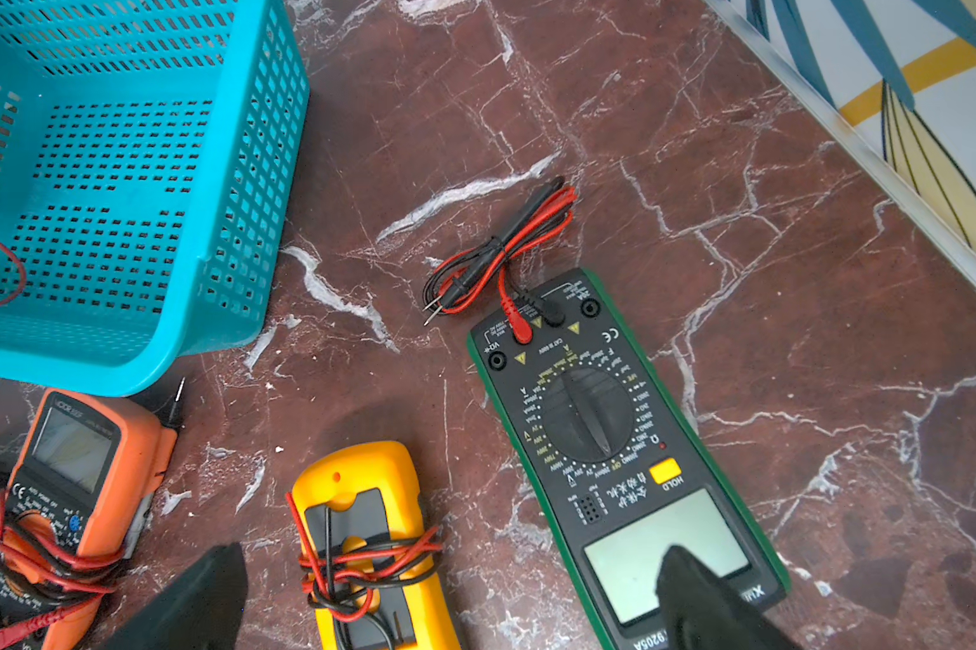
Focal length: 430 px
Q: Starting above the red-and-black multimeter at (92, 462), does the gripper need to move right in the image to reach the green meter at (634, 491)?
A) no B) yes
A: B
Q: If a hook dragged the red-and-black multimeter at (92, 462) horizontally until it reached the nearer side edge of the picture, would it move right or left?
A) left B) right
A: A
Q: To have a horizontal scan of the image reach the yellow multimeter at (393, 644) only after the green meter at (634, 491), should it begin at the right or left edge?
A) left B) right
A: B
